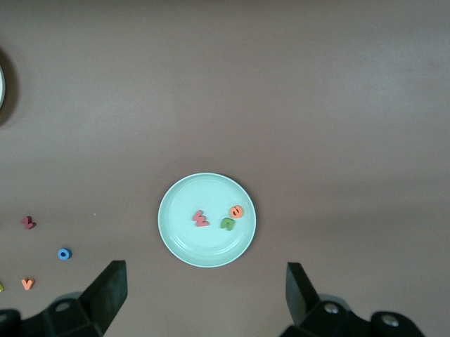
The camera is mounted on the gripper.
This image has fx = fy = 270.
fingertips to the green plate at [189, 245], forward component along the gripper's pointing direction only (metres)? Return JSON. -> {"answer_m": 0.398}
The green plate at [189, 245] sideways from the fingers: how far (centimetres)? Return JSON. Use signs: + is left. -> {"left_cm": 6.4}
